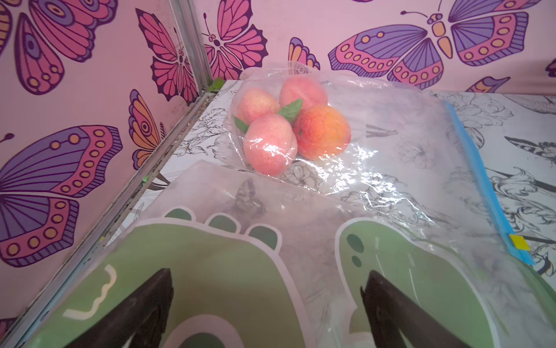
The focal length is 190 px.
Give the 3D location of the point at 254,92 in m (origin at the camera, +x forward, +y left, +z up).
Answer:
(0.271, 0.021, 0.102)

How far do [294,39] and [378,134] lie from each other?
0.248 m

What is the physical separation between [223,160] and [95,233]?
18.8 centimetres

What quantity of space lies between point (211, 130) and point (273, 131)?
15.4 centimetres

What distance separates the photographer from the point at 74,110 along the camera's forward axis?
248mm

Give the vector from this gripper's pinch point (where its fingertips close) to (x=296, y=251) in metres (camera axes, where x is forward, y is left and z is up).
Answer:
(0.105, -0.028, -0.027)

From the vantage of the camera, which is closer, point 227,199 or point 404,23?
point 227,199

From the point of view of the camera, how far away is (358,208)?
225 millimetres

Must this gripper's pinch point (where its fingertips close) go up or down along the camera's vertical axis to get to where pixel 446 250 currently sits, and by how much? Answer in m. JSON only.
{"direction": "down", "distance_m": 0.023}

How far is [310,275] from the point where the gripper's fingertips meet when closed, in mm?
107

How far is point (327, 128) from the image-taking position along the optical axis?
0.233 meters

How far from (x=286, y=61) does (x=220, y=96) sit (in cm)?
16.3

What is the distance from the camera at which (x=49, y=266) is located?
0.243m

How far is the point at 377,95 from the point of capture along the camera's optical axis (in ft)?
1.203

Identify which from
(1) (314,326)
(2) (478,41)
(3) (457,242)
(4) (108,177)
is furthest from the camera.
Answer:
(2) (478,41)

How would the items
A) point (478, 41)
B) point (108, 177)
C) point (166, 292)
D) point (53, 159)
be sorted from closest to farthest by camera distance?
1. point (166, 292)
2. point (53, 159)
3. point (108, 177)
4. point (478, 41)

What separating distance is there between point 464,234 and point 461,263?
0.105ft

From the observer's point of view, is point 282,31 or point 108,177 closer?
point 108,177

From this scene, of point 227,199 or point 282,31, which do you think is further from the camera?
point 282,31

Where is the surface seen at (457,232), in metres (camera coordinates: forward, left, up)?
(0.199, -0.193, -0.060)

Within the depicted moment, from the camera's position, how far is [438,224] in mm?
206

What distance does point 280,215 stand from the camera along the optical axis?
227 millimetres

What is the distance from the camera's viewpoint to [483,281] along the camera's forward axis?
172 millimetres

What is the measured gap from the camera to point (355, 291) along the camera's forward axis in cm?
17.1

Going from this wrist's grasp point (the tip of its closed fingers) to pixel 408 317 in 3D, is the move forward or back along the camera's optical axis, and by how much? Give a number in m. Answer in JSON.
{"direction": "back", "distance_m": 0.028}

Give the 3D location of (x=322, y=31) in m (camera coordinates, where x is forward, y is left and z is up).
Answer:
(0.376, -0.104, 0.252)

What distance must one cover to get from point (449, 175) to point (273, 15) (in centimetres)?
38.5
